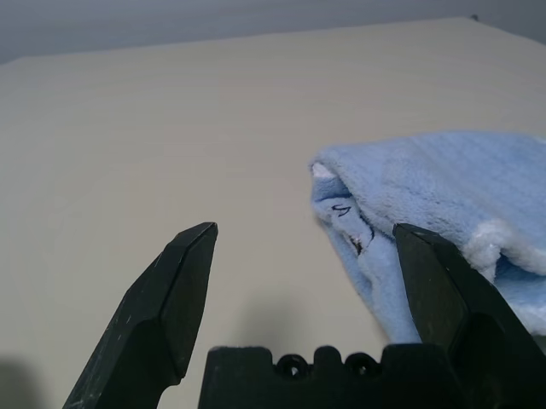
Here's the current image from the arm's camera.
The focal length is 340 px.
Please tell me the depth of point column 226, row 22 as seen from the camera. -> Roughly 77.6 centimetres.
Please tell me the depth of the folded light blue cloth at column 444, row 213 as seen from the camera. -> Roughly 12.9 centimetres.
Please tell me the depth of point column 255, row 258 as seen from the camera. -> Roughly 20.0 centimetres.
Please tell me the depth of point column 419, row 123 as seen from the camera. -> Roughly 33.2 centimetres.
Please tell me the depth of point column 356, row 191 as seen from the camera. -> Roughly 15.9 centimetres.
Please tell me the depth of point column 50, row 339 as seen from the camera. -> Roughly 16.7 centimetres.
